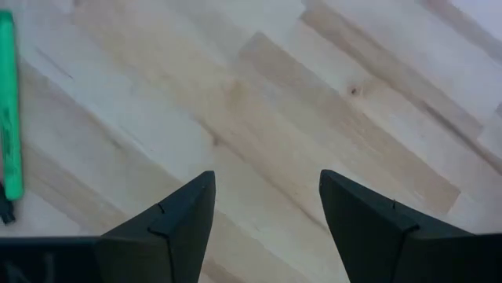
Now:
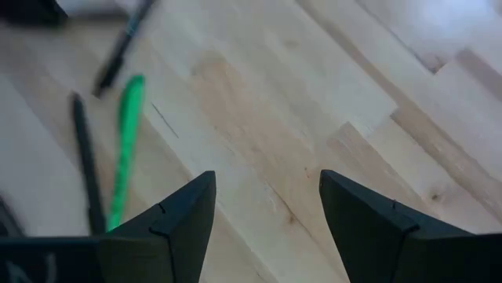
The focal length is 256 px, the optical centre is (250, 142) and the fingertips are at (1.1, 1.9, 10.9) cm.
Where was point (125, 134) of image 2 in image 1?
[1, 83]
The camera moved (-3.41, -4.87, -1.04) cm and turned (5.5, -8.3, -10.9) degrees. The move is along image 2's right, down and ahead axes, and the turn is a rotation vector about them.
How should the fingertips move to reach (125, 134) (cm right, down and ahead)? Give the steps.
Match in image 1: (1, 83)
Lens distortion: small
Corrected for the turn = (1, 83) rotated by (-5.5, 8.3, 10.9) degrees = (80, 77)
Disparity in y = 77 − 134 = -57 px
Pixels from centre = 77 − 142 = -65 px
Depth = (focal length × move down − pixels from centre × move ahead) ÷ disparity = (256 × (-4.87) − (-65) × (-1.04)) ÷ (-57) = (-1246.72 − 67.6) ÷ (-57) = -1314.32 ÷ (-57) = 23.1 cm
Right of the camera ≈ -11.5 cm
Down from the camera ≈ -0.7 cm
Offset = (right, down, depth) − fingertips = (-11.5, -0.7, 23.1) − (1.1, 1.9, 10.9) = (-12.6, -2.6, 12.2) cm
Would closing now pinch that exact spot? no
